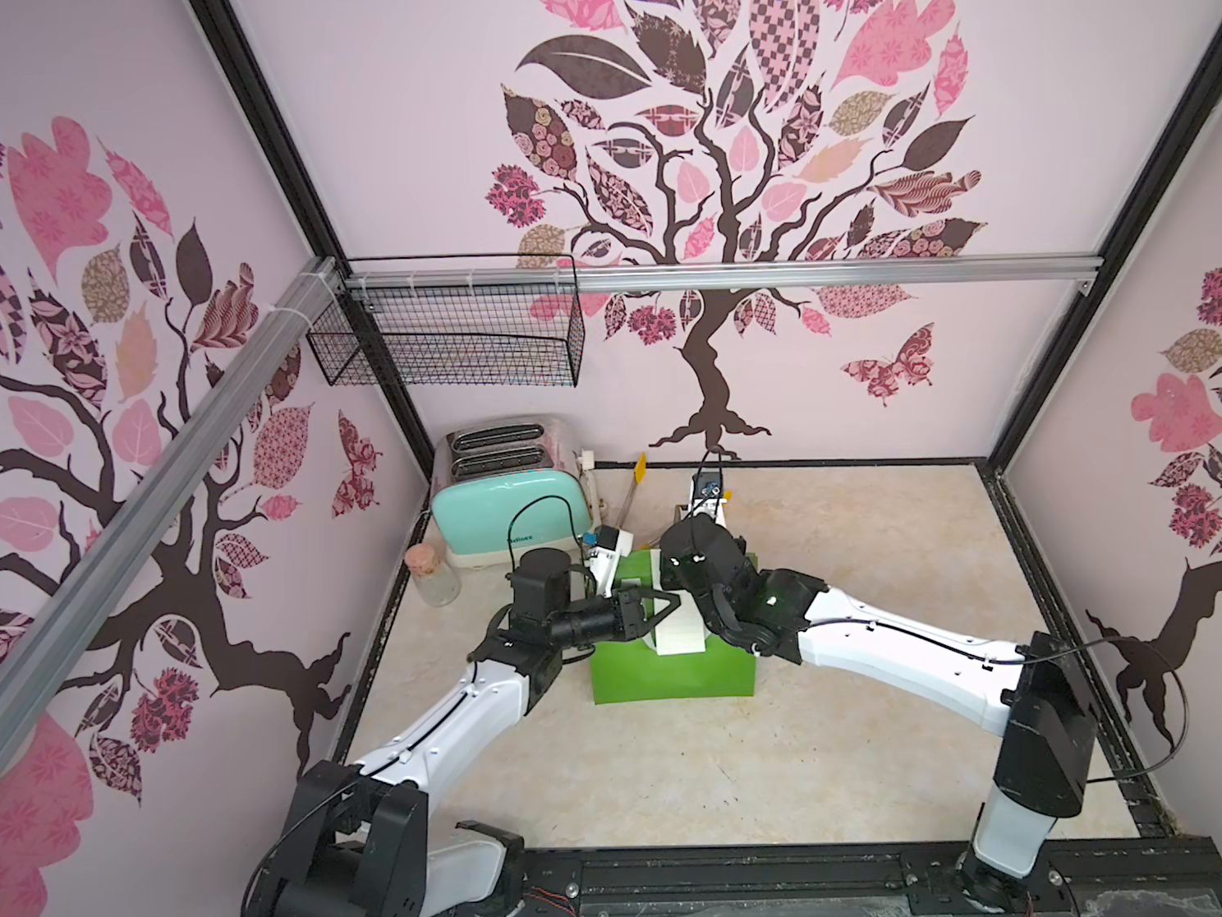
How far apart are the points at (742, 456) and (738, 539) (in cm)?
57.7
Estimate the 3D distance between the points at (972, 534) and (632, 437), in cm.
69.3
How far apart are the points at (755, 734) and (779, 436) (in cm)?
61.3
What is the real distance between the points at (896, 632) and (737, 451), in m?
0.788
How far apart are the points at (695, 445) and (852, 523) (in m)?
0.353
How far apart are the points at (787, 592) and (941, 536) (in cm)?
67.2
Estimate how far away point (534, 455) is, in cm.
100.5
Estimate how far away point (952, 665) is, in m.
0.484
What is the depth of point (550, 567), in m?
0.662
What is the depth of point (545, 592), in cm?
64.2
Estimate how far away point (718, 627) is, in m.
0.620
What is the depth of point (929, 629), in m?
0.510
